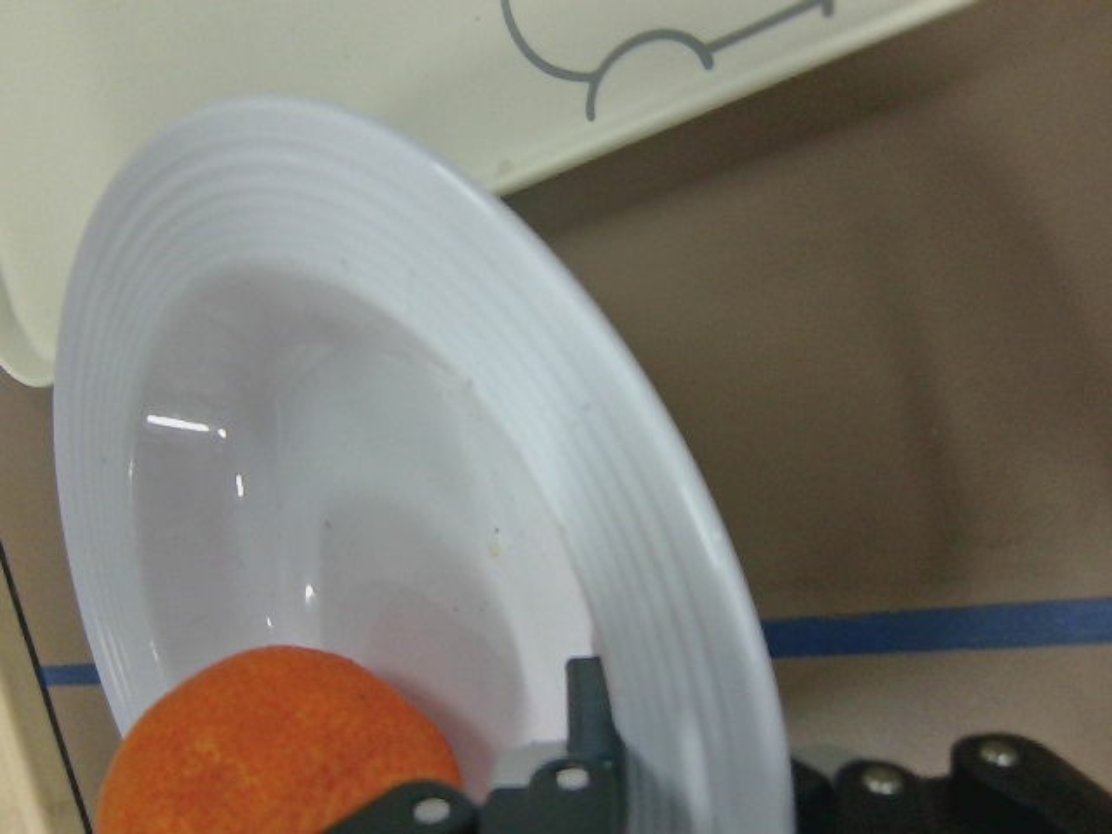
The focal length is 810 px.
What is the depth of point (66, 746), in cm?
38.6
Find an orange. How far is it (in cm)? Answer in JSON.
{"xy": [275, 742], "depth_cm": 16.0}
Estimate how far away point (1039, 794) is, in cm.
10.0
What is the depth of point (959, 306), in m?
0.173
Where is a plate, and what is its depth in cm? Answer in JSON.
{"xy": [357, 430], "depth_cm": 19.3}
